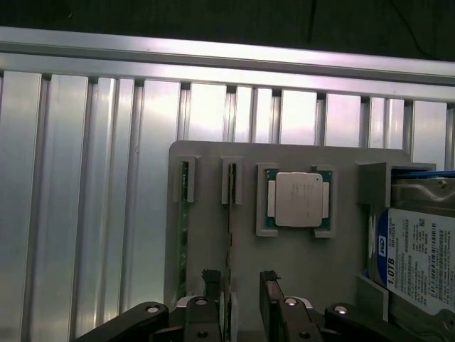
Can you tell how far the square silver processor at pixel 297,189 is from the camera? 22.1 centimetres
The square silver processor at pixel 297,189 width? 3.7 centimetres
